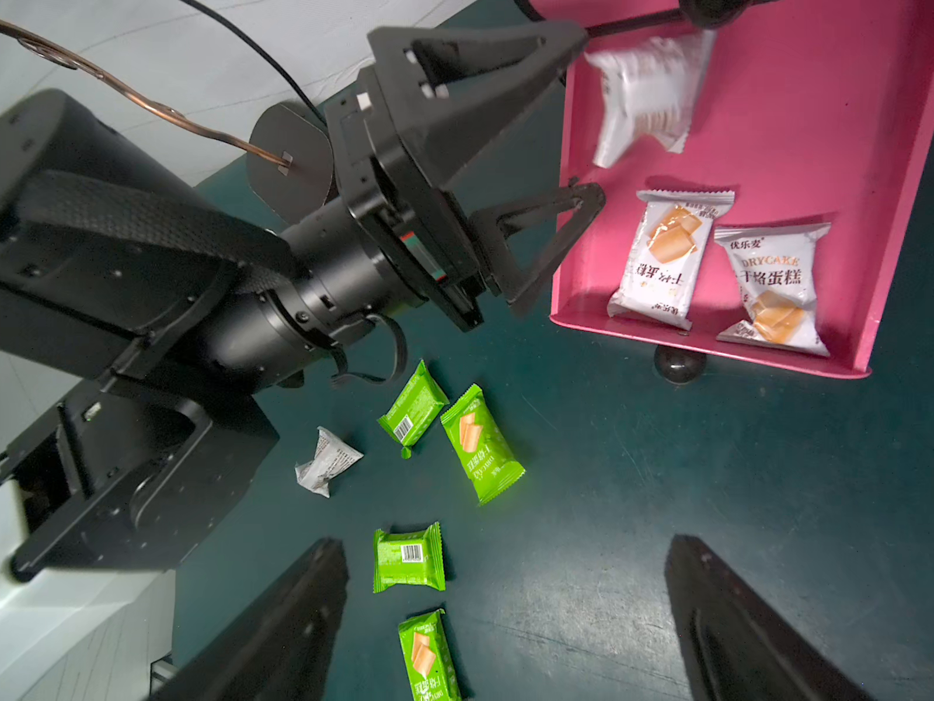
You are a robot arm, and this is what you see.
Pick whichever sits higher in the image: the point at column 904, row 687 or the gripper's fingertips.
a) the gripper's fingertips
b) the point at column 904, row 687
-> a
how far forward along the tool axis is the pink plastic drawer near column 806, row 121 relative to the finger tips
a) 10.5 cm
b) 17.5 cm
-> b
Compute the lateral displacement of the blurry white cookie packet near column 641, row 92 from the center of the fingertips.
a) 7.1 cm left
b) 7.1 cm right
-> b
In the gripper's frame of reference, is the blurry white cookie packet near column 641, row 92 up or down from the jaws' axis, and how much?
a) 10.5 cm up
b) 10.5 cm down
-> a
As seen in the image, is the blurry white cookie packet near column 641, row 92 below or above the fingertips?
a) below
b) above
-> b
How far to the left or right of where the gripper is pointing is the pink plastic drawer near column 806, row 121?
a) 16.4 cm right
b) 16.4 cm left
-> a
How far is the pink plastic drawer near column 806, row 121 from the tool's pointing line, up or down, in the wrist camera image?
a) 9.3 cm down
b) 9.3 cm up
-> b
